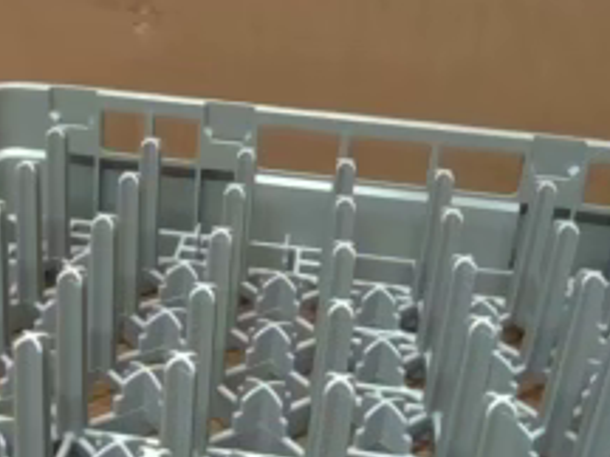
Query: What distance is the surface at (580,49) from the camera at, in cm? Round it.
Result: Around 57 cm
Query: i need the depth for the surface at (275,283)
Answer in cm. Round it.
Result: Around 49 cm
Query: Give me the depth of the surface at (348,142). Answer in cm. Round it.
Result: Around 53 cm
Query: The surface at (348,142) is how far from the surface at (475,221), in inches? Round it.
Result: Around 3 in
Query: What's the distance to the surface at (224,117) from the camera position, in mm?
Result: Around 521 mm
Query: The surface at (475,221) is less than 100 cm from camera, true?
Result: Yep
